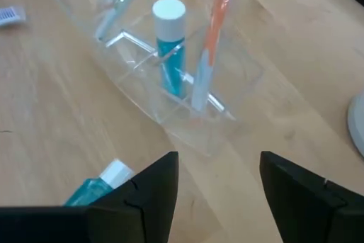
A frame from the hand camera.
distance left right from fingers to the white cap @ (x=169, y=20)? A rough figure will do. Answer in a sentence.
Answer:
The left/right displacement of the white cap @ (x=169, y=20) relative to the tool tip is 29mm to the left.
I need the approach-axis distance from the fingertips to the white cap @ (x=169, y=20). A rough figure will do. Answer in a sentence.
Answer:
Only counting the approach direction, the white cap @ (x=169, y=20) is forward of the fingertip plane by 67mm.
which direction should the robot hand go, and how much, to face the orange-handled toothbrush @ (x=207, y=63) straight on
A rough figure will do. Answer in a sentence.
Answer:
Aligning the claw with the orange-handled toothbrush @ (x=207, y=63) in the gripper frame takes 3mm to the left and 35mm up.
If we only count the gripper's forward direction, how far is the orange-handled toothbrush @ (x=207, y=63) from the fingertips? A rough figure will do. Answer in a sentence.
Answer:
The approach-axis offset between the TCP and the orange-handled toothbrush @ (x=207, y=63) is 81mm.
